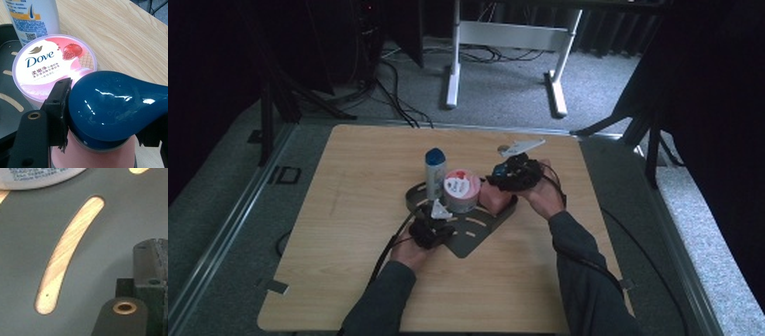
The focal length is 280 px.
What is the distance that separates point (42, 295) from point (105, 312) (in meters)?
0.047

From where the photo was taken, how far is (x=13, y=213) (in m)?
0.127

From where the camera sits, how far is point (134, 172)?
13.1cm

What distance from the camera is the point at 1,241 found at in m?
0.121

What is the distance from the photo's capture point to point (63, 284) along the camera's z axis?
0.111 meters

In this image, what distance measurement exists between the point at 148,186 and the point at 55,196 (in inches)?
1.67

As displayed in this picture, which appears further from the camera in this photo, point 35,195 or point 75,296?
point 35,195

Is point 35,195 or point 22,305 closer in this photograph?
point 22,305

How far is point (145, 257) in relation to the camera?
8.4cm

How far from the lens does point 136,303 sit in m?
0.069

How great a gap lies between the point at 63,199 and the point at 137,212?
0.111 feet

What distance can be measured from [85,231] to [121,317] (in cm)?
6.0

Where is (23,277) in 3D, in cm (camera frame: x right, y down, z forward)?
(-2.3, 1.0, 11.3)

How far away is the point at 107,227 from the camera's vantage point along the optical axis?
0.119 meters

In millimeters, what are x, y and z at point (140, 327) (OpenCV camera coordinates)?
(13, 17, 61)

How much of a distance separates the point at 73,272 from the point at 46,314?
0.062 feet

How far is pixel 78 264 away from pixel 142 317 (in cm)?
5.3

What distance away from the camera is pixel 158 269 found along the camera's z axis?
0.077m

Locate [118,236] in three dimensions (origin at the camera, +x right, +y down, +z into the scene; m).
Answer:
(0.015, -0.007, 0.117)

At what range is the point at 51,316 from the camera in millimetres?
105
